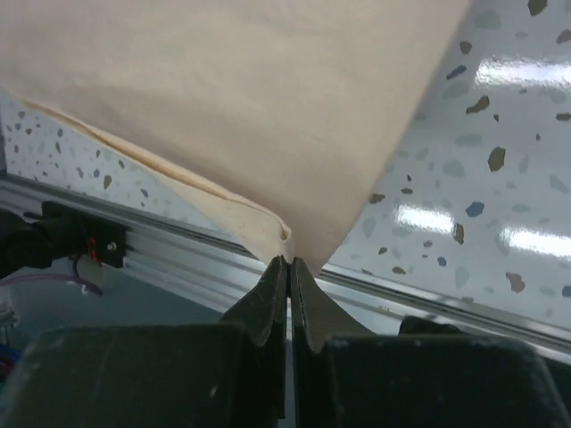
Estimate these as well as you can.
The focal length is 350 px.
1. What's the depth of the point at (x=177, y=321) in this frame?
51 centimetres
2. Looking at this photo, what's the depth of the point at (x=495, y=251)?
31 centimetres
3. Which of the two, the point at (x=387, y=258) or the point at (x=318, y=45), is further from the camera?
The point at (x=387, y=258)
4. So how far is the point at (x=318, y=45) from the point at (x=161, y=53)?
12 centimetres
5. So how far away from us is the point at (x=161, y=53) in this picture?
26 centimetres
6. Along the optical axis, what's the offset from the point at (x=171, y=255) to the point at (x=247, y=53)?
-23 centimetres
